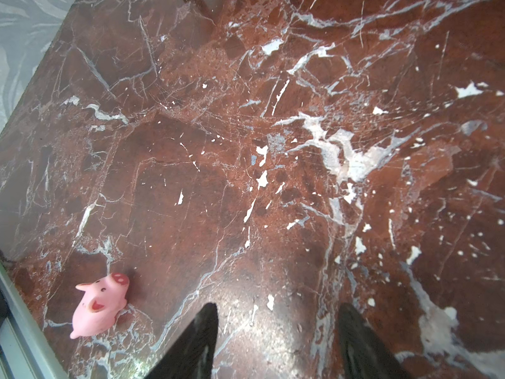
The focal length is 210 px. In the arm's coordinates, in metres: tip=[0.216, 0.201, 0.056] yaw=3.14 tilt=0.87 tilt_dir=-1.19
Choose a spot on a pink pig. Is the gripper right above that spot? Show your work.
Pink pig: at (103, 302)
Where the gripper would land: (302, 298)
Offset right in the image ≈ -0.159 m
Offset up in the image ≈ -0.006 m
Image right, in the arm's axes = (cos(yaw), sin(yaw)) = (cos(3.14), sin(3.14)) = (-1.000, 0.002)
Image up, in the arm's axes = (-sin(yaw), cos(yaw)) = (-0.002, -1.000)
Move = offset right × image right + offset up × image up = -0.159 × (-1.000, 0.002) + (-0.006) × (-0.002, -1.000) = (0.159, 0.006) m
New position = tip + move = (0.216, 0.201) + (0.159, 0.006) = (0.375, 0.207) m
Length of the move = √(0.159² + 0.006²) = 0.159 m
Lined up (within 0.02 m)? 0.159 ≥ 0.02, so no
